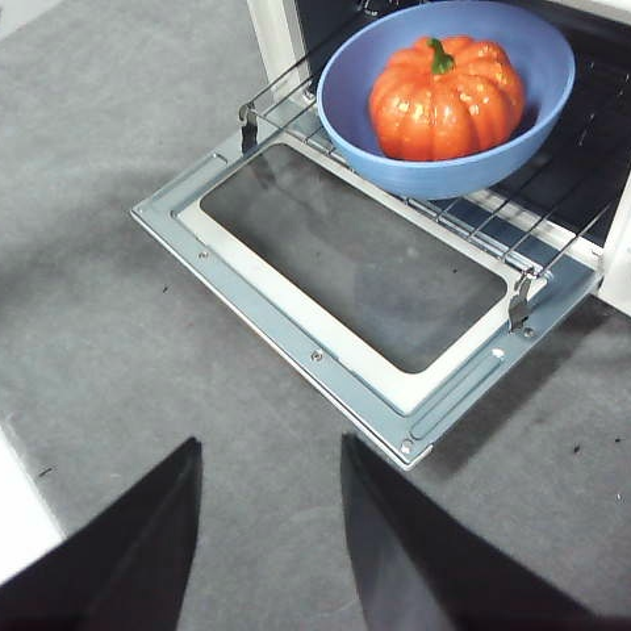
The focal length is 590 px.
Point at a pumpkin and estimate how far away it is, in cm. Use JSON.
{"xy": [446, 99], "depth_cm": 30.9}
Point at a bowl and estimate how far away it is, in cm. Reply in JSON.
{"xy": [539, 51], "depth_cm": 30.2}
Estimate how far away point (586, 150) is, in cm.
30.5
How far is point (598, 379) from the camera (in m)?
0.354
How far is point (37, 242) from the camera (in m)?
0.533
